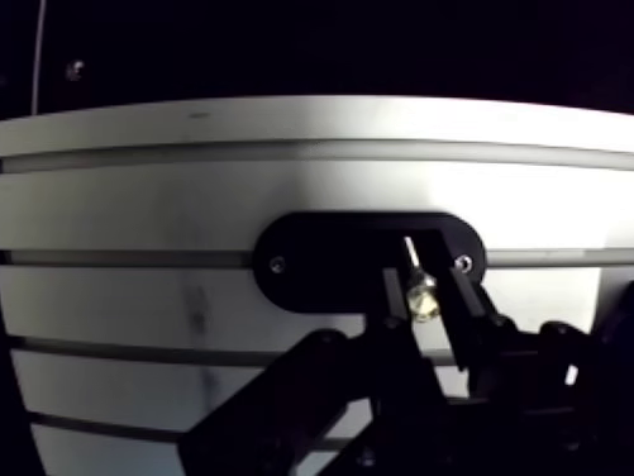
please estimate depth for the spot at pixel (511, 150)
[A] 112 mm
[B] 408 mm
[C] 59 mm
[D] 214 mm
[D]
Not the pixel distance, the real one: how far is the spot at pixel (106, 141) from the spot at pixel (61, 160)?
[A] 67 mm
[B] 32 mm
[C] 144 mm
[B]
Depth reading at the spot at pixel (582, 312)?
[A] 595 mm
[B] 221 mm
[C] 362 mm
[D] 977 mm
[B]
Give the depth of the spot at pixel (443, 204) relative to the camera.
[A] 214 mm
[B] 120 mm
[A]
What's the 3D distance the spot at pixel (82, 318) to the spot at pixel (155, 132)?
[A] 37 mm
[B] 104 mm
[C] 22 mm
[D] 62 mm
[B]
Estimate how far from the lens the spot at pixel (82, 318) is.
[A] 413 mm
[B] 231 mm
[B]
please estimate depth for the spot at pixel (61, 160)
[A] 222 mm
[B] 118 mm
[A]
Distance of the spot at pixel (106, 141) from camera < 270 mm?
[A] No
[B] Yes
[B]
